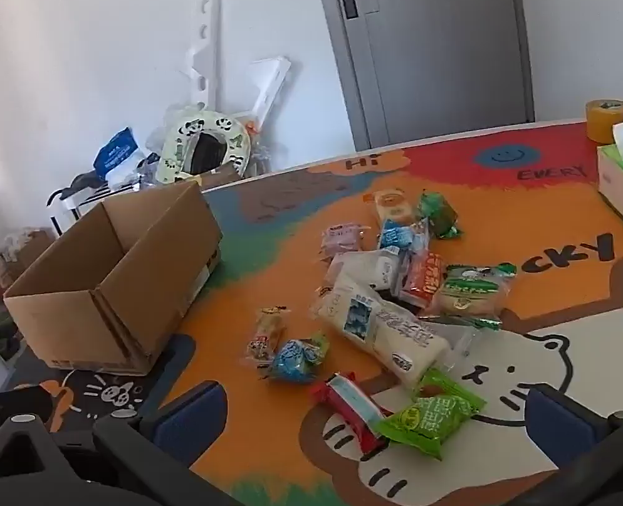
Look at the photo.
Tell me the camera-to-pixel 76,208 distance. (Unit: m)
2.2 metres
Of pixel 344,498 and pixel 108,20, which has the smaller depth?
pixel 344,498
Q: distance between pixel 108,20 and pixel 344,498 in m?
2.3 metres
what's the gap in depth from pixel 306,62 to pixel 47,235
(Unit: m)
0.5 metres
